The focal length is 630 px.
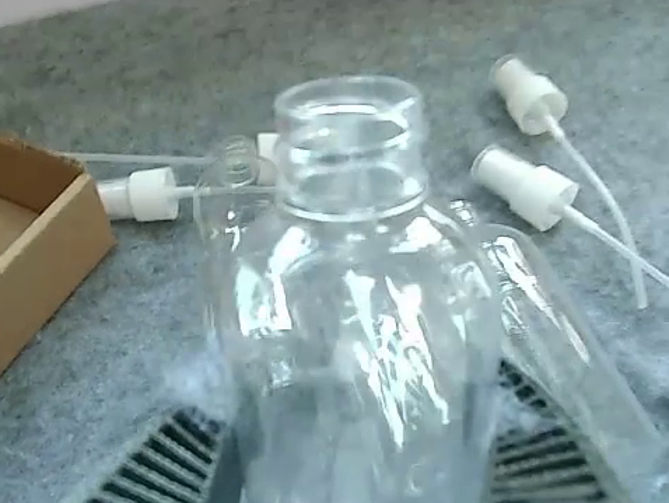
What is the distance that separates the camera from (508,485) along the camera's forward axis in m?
0.094

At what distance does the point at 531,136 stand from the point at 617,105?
50 mm

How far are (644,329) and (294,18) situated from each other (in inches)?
10.30

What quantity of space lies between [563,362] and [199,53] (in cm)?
26.0

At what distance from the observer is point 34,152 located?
256 mm

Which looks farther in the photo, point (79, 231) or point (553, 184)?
point (553, 184)

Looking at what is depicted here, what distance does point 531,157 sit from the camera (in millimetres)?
306

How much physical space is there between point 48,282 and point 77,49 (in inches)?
7.73

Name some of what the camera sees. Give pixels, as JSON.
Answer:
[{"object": "uncapped bottle", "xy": [349, 299]}]

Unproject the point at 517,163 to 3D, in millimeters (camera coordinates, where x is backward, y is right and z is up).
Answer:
(-279, 78, 37)

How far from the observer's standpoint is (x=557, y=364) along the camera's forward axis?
0.234 metres

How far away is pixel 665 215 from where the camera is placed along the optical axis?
0.923 feet

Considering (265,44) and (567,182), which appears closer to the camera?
(567,182)

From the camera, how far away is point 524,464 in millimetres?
98

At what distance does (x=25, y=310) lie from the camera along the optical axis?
229mm

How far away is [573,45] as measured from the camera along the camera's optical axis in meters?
0.363

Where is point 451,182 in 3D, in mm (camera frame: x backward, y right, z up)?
(-297, 53, 31)

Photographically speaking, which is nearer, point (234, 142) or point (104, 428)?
point (104, 428)
